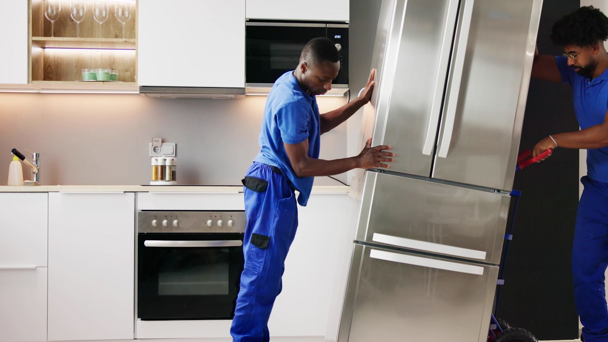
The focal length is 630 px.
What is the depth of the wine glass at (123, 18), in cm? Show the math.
Endpoints: (123, 3), (123, 38)
Actual size ≈ 21.0 cm
Size in pixels = 38 − 3 = 35 px
Distance from the camera = focal length × actual size ÷ size in pixels = 630 × 21.0 ÷ 35 = 378.0 cm
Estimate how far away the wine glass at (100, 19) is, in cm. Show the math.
Endpoints: (102, 2), (99, 37)
Actual size ≈ 20.7 cm
Size in pixels = √((102 − 99)² + (37 − 2)²) = 35 px
Distance from the camera = focal length × actual size ÷ size in pixels = 630 × 20.7 ÷ 35 = 372.6 cm
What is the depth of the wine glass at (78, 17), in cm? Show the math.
Endpoints: (77, 1), (77, 37)
Actual size ≈ 21.0 cm
Size in pixels = 37 − 1 = 36 px
Distance from the camera = focal length × actual size ÷ size in pixels = 630 × 21.0 ÷ 36 = 367.5 cm
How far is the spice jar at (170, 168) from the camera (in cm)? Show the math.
Endpoints: (171, 157), (170, 181)
Actual size ≈ 14.7 cm
Size in pixels = √((171 − 170)² + (181 − 157)²) = 24 px
Distance from the camera = focal length × actual size ÷ size in pixels = 630 × 14.7 ÷ 24 = 385.9 cm
